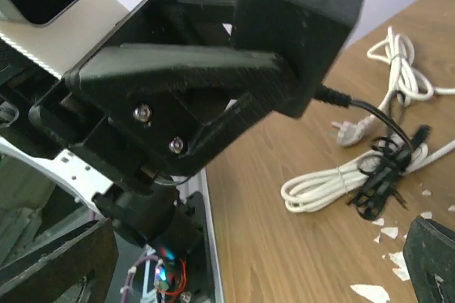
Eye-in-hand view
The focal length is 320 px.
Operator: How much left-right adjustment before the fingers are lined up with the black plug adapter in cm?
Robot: Right 1.0 cm.
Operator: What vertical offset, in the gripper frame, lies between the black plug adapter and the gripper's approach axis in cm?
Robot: Up 6.2 cm.
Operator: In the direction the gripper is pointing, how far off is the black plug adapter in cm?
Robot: Around 2.1 cm.
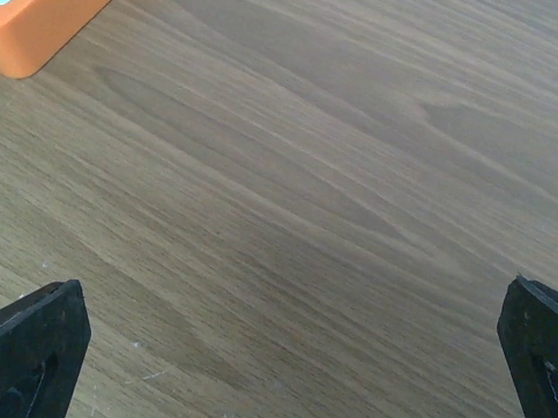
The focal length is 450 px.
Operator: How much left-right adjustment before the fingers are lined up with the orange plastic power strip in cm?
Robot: Left 11.5 cm.
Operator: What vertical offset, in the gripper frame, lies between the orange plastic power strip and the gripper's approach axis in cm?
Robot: Up 3.7 cm.
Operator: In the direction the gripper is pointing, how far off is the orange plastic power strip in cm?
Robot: Around 11.9 cm.
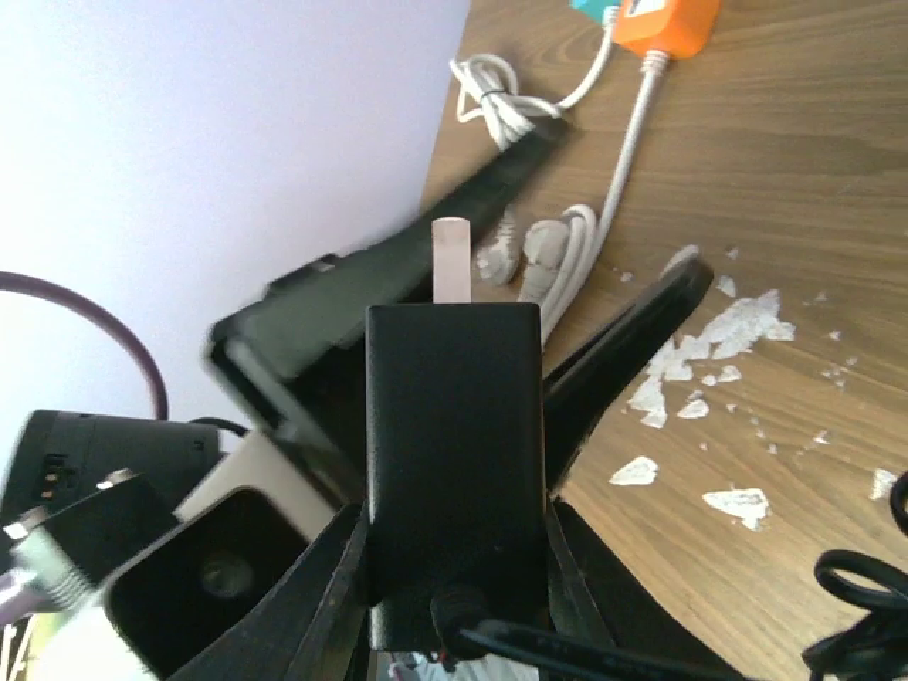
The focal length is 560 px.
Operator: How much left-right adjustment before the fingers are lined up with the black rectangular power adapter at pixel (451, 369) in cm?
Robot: Left 0.1 cm.
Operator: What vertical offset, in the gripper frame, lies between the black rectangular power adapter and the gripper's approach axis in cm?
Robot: Up 2.9 cm.
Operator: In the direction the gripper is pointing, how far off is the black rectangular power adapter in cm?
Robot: Around 0.5 cm.
